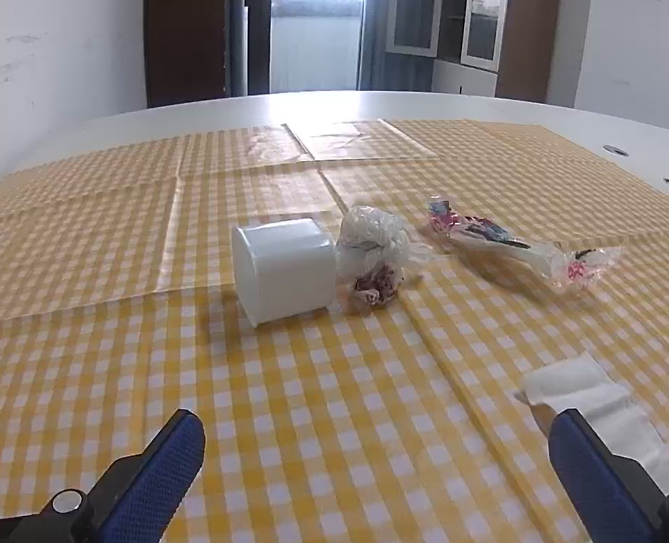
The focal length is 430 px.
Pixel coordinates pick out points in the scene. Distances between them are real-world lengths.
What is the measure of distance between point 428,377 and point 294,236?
126 mm

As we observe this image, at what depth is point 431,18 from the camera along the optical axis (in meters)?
2.859

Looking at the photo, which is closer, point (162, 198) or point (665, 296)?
point (665, 296)

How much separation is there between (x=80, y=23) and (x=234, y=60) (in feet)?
6.659

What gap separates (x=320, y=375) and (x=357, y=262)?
8.7cm

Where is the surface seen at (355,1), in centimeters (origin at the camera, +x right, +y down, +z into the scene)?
(12.3, -232.8, 314.1)

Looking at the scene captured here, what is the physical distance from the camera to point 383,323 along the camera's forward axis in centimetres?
29.8

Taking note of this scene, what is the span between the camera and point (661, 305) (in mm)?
315

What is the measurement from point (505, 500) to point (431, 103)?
1006 millimetres

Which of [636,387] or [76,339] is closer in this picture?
[636,387]

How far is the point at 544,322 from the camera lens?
29.7cm

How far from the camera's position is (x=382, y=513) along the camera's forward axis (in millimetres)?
178

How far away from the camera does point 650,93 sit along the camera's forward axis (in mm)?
2124

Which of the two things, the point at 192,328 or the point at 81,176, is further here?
the point at 81,176

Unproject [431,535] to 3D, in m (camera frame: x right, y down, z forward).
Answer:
(0.043, 0.122, 0.167)

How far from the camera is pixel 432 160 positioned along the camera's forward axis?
0.611m

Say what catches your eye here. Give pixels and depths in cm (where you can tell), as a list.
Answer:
- yellow checked cloth (301, 429): 22.1 cm
- white plastic cup (284, 269): 27.3 cm
- folded white paper towel (598, 410): 22.3 cm
- long clear wrapper (516, 246)

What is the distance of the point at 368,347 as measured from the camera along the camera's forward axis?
27.7 centimetres
